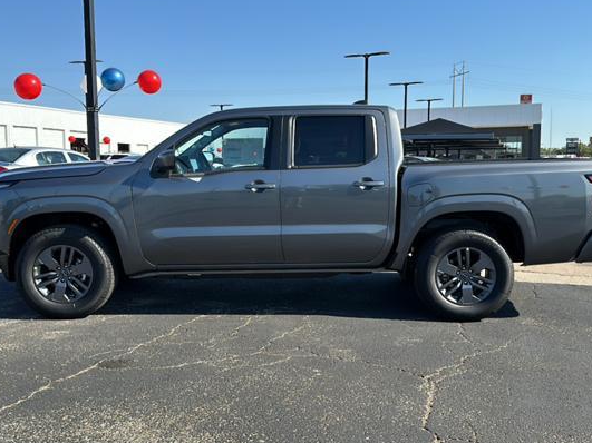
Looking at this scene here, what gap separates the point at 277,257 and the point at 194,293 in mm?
1455

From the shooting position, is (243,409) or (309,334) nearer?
(243,409)

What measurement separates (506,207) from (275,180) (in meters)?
2.00

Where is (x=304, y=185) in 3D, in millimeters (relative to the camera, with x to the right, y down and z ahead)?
(76, -311, 4847)

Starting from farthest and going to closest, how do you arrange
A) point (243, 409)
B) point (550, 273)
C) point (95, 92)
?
point (95, 92) > point (550, 273) > point (243, 409)

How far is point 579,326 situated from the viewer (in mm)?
4942

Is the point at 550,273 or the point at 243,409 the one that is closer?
the point at 243,409

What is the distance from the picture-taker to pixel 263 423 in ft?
10.3

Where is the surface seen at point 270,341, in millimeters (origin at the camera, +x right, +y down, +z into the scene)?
(-204, 950, 4487)

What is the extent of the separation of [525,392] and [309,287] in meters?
3.05

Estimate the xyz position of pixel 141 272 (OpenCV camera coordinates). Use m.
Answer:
(-1.38, 0.45, 5.05)

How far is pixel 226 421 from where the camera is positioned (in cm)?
316

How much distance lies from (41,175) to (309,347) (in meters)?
2.78

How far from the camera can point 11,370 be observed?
12.7ft

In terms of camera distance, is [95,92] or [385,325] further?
[95,92]

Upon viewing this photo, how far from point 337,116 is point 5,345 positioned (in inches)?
130

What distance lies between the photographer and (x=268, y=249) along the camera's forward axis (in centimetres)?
494

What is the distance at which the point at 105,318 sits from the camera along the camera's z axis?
5097 millimetres

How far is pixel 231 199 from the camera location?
15.9 feet

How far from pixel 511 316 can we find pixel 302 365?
2317 millimetres

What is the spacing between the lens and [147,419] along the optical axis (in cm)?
319

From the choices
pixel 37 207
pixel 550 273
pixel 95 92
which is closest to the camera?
pixel 37 207

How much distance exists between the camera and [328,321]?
5032 mm
